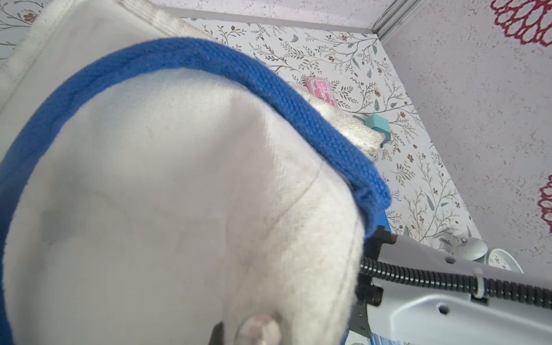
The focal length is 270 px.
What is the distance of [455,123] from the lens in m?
0.709

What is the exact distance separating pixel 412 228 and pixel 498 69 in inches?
14.87

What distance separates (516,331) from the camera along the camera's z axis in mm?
165

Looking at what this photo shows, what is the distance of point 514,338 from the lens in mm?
165

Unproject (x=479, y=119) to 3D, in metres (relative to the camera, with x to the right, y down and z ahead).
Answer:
(0.437, -0.107, 0.673)

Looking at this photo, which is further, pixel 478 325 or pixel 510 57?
pixel 510 57

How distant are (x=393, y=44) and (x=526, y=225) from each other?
486mm

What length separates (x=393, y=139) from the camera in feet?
1.951

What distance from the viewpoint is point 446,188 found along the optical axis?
617 mm

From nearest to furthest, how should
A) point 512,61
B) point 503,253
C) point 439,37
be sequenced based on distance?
point 503,253 → point 512,61 → point 439,37

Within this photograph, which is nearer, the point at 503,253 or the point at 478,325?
the point at 478,325

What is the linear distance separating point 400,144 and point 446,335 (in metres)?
0.470

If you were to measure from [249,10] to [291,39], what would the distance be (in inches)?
4.03

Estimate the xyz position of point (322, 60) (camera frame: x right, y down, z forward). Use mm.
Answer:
(88, -210, 580)

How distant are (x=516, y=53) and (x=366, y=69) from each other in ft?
0.886

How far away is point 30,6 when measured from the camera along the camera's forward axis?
0.330 meters

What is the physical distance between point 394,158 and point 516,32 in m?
0.328

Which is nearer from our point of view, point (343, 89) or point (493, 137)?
point (343, 89)

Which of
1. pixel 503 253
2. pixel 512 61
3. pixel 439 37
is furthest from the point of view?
pixel 439 37

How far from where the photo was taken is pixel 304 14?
632 mm

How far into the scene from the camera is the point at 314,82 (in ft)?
1.731

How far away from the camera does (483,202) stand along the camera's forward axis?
684 millimetres

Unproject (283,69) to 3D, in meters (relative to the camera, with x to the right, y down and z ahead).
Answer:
(0.009, -0.175, 0.514)
